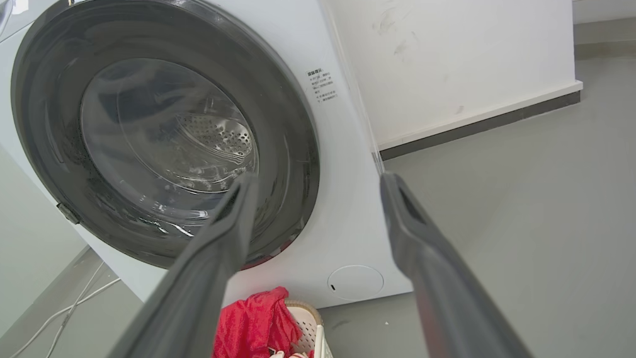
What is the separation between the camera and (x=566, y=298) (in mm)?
557

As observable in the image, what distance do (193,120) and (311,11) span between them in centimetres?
26.2

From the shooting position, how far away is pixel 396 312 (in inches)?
26.09

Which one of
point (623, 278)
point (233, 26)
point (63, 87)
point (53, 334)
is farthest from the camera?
point (53, 334)

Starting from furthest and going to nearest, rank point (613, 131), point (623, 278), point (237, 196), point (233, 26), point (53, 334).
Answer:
point (53, 334) → point (613, 131) → point (623, 278) → point (233, 26) → point (237, 196)

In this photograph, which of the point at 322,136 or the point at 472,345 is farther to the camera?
the point at 322,136

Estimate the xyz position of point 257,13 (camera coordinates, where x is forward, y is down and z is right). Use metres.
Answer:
(0.380, -0.209, -0.077)

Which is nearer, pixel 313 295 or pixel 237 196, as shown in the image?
pixel 237 196

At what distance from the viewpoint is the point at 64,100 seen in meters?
0.446

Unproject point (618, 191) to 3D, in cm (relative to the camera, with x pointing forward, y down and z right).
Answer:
(68.5, 3.0, 67.5)

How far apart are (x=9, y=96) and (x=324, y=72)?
0.507 meters

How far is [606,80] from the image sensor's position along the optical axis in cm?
103.7

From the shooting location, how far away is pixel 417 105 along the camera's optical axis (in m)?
1.041

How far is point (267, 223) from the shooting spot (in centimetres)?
51.4

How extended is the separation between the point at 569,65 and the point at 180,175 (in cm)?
116.0

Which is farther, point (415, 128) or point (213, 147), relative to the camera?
point (415, 128)

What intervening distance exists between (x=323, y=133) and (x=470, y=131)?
0.801 metres

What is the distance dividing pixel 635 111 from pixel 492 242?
0.639 meters

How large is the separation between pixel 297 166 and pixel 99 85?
1.083ft

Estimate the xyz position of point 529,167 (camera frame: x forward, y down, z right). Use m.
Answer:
(0.852, -0.031, 0.580)

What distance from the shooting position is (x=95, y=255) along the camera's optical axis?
4.457ft

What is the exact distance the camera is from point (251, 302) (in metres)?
0.607

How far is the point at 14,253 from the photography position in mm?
1065
